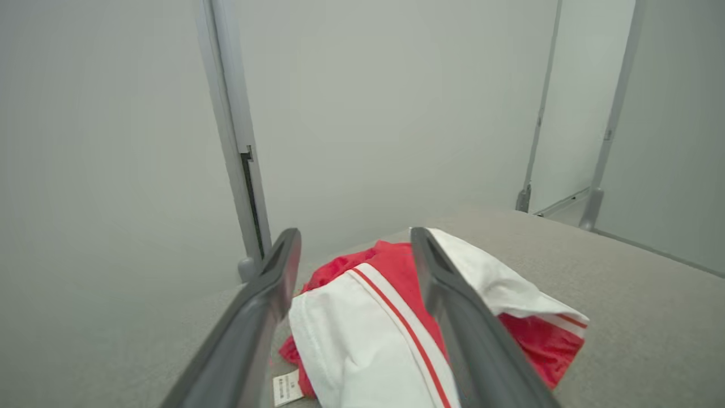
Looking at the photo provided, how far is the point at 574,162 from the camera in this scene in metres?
1.10

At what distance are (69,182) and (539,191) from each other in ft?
4.55

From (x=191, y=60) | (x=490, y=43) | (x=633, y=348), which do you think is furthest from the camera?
(x=490, y=43)

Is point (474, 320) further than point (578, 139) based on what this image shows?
No

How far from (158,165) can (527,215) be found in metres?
0.74

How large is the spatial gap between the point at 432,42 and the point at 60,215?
0.85 meters

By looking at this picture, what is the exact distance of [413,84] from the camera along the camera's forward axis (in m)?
0.69

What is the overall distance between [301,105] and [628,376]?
2.082ft

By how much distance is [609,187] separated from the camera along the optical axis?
962mm

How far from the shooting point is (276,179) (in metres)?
0.62

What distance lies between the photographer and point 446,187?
2.831ft

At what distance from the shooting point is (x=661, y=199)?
2.731 feet

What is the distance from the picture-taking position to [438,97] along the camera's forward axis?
730 millimetres

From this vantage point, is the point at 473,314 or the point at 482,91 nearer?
the point at 473,314

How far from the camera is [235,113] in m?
0.54

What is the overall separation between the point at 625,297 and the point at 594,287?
0.03 m

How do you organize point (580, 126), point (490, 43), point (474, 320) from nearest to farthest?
point (474, 320) < point (490, 43) < point (580, 126)

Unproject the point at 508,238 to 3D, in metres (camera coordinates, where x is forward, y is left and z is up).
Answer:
(0.467, -0.248, -0.035)

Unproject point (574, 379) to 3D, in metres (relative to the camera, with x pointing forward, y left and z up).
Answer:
(0.222, -0.178, -0.135)

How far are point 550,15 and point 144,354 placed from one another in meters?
1.21

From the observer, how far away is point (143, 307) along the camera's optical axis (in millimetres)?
576

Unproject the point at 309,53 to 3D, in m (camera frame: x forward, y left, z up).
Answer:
(0.556, 0.108, 0.337)

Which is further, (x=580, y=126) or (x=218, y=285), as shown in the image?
(x=580, y=126)
